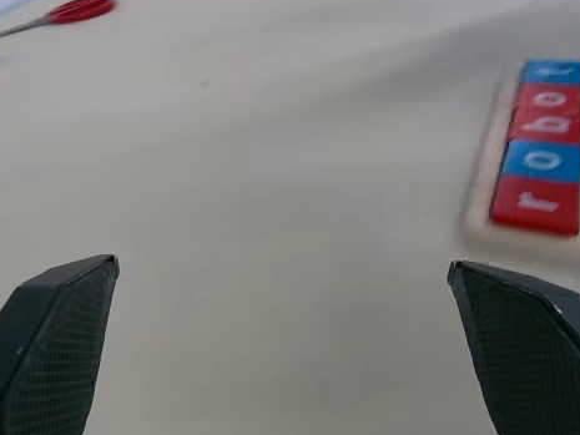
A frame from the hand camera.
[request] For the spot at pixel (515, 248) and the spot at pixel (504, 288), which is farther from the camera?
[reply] The spot at pixel (515, 248) is the more distant one.
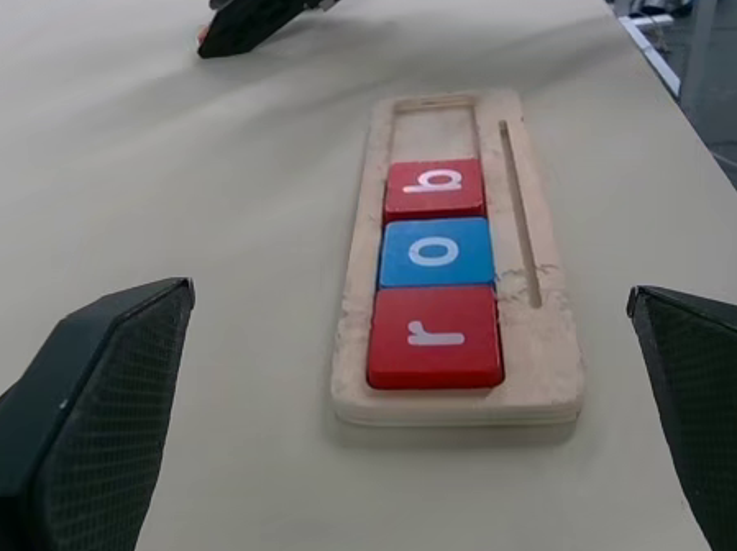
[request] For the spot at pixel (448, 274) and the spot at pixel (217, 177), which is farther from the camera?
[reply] The spot at pixel (217, 177) is the more distant one.
